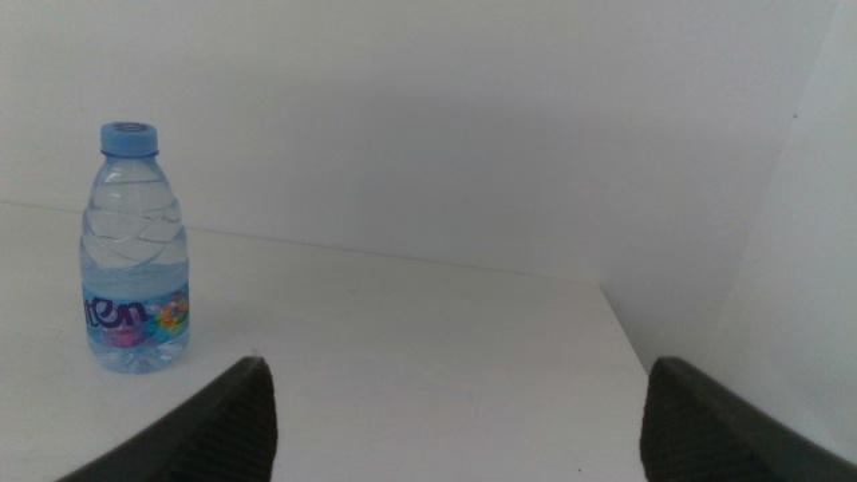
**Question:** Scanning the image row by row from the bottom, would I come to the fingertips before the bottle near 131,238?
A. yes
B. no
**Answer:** A

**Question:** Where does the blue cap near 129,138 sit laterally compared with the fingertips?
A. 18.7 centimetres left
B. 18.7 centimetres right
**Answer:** A

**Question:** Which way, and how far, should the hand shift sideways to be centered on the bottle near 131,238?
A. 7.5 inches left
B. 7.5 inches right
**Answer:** A

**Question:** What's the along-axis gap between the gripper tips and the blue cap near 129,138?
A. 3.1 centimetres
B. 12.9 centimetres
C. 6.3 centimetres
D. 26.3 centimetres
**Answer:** D

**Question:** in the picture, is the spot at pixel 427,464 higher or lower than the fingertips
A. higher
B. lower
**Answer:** B

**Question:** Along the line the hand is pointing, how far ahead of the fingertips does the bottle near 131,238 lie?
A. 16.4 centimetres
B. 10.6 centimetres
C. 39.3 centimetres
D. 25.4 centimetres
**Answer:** D

